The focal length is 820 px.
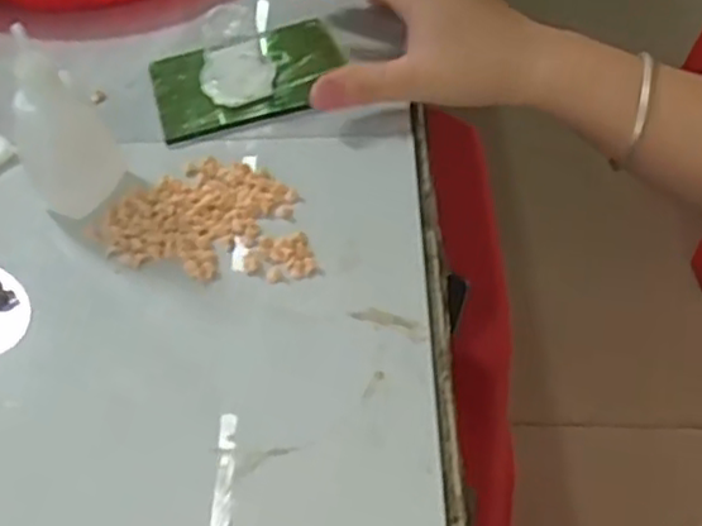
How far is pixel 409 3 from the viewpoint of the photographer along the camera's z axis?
393 millimetres

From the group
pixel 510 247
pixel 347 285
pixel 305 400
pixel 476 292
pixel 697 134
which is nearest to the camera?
pixel 305 400

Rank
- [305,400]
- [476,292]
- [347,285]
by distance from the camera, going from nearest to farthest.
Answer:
[305,400] < [347,285] < [476,292]

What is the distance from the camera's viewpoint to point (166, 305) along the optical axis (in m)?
0.352

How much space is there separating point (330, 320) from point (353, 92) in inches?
4.82

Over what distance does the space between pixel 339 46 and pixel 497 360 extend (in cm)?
34.1

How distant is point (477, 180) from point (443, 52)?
0.287 meters

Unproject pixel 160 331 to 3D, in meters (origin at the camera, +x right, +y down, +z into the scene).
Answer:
(-0.080, 0.029, 0.345)

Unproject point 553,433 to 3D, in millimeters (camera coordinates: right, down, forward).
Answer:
(284, 239, 1161)

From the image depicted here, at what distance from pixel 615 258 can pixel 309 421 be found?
0.915 meters

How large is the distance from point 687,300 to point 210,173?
0.977m

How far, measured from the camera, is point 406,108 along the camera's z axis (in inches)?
16.35

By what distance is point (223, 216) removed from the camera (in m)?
0.377

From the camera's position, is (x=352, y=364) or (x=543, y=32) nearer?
(x=352, y=364)

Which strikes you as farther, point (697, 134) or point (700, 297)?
point (700, 297)

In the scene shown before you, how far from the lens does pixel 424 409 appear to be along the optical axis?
0.323m

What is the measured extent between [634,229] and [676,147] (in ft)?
2.431

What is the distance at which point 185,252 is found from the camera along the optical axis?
36.6 cm

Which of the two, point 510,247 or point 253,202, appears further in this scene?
point 510,247

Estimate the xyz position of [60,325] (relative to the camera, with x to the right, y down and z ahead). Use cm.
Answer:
(-12.4, 2.7, 34.8)

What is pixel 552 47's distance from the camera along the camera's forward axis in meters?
0.407

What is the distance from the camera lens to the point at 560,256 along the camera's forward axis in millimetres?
1141

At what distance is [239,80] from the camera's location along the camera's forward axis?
42.8cm
